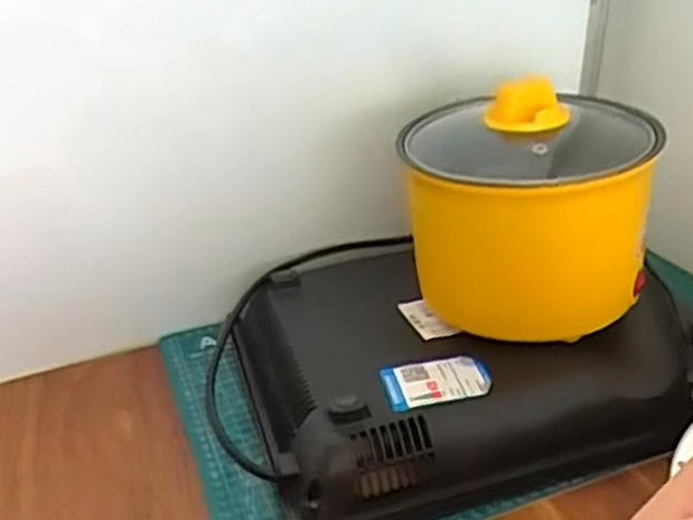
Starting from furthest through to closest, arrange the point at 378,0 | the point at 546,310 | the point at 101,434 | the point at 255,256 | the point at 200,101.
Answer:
the point at 255,256, the point at 101,434, the point at 546,310, the point at 200,101, the point at 378,0

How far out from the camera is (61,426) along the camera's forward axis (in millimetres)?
608

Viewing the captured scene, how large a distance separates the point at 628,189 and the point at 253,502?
0.973 ft

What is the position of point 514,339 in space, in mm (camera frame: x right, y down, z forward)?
(109, 51, 526)

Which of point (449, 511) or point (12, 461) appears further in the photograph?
point (12, 461)

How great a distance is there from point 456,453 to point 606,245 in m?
0.157

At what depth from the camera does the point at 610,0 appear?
0.708 m

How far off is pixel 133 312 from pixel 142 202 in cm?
20.8

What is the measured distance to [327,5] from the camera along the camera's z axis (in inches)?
13.89

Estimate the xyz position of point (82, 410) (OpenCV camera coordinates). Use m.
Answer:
(-0.199, 0.114, 0.612)

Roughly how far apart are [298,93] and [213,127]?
6.3 cm

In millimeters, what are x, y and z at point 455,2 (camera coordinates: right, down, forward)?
(62, -146, 459)

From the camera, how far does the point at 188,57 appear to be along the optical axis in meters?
0.372

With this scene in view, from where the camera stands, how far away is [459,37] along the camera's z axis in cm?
50.9

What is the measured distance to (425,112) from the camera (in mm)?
575

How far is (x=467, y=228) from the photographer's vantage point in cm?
49.8

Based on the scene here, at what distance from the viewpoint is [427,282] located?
0.569 m

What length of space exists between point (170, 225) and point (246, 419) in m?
0.165

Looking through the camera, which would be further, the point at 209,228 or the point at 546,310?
the point at 209,228

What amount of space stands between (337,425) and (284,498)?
0.060 meters

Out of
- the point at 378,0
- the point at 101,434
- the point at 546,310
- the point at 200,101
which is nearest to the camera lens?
the point at 378,0

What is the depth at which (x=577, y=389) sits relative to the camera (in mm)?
519

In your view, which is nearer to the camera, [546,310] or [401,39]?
[401,39]
